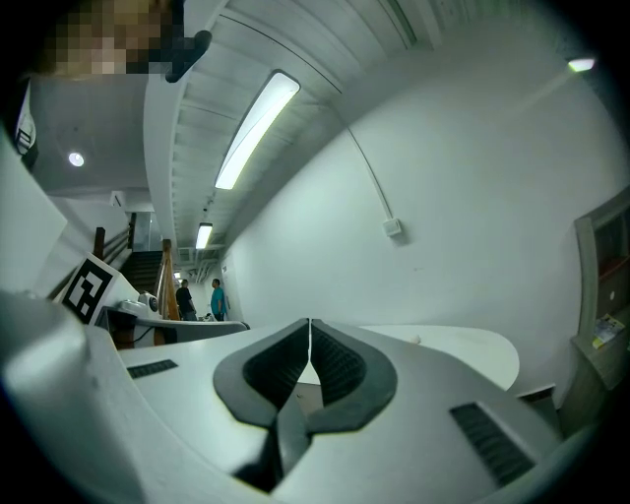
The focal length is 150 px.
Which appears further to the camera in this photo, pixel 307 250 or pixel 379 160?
pixel 307 250

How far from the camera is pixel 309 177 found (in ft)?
4.231

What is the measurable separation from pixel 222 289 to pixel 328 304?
144.03 inches

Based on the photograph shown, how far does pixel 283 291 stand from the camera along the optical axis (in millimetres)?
1659

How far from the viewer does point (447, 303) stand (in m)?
0.612

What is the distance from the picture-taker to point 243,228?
7.979ft

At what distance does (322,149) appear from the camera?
3.839 feet

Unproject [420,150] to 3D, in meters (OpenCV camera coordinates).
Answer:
(0.630, -0.571, 0.660)

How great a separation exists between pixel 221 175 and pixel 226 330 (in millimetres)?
1515

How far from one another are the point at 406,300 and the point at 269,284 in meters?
1.573

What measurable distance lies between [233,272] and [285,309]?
1.871m

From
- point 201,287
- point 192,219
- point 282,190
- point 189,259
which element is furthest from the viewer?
point 201,287

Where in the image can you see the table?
(472, 347)

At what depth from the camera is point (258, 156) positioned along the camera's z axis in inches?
60.96

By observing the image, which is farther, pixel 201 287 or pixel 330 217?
pixel 201 287

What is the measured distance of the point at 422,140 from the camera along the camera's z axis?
0.640 metres

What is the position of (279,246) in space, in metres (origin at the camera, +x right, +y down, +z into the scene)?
(-0.380, -0.018, 1.666)

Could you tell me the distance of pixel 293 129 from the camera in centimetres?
133.6
